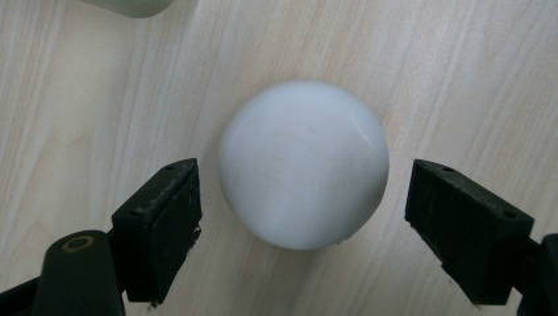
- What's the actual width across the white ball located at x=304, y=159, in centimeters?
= 6.1
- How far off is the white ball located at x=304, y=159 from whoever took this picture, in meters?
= 0.101
